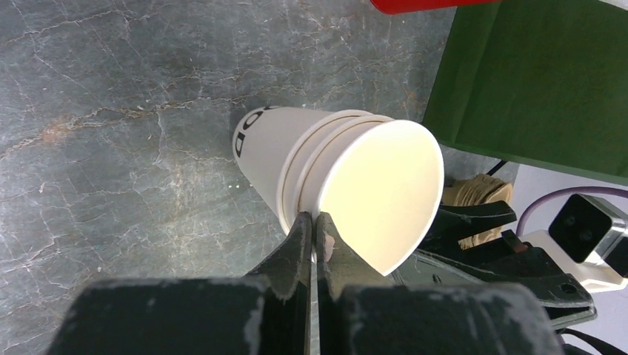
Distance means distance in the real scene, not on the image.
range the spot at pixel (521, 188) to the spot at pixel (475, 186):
38cm
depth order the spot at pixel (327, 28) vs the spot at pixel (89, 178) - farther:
the spot at pixel (327, 28)
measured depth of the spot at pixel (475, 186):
48cm
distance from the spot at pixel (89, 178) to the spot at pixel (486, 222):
30cm
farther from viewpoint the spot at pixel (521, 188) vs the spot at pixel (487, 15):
the spot at pixel (521, 188)
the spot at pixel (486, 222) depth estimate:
26cm
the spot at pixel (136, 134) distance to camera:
23cm
